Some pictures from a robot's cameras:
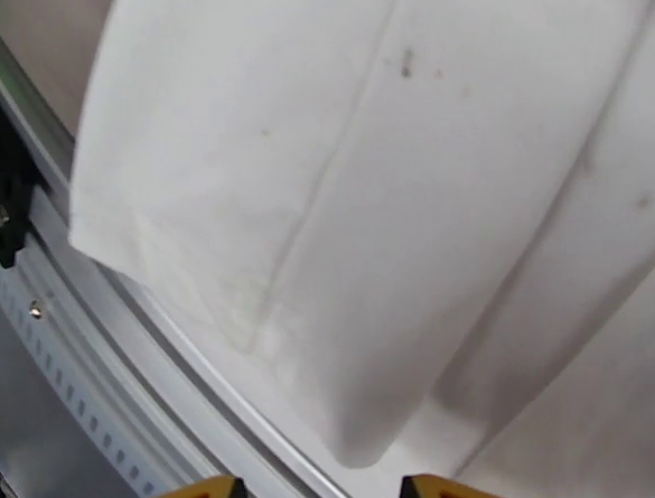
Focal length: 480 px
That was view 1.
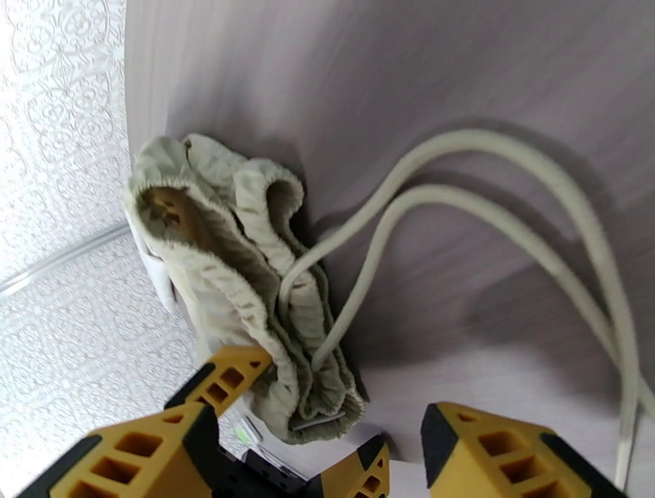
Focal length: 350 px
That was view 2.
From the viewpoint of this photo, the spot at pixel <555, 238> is 7.0 centimeters away.
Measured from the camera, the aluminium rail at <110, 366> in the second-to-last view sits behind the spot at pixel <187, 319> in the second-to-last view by 3.7 centimeters.
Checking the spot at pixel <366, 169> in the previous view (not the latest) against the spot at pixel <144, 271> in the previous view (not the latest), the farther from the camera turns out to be the spot at pixel <144, 271> in the previous view (not the latest).
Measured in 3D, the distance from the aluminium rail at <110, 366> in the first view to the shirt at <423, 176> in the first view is 15.9 centimeters.
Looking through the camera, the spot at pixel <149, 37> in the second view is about 25.3 centimeters away.
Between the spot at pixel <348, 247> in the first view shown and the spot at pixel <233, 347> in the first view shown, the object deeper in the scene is the spot at pixel <233, 347> in the first view shown.
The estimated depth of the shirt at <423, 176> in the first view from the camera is 9.9 centimeters.
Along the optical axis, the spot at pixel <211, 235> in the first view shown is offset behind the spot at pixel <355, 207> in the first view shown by 2.5 centimeters.
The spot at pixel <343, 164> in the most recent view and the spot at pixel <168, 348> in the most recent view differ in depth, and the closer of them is the spot at pixel <343, 164> in the most recent view.
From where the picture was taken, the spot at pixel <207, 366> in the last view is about 16.0 centimeters away.
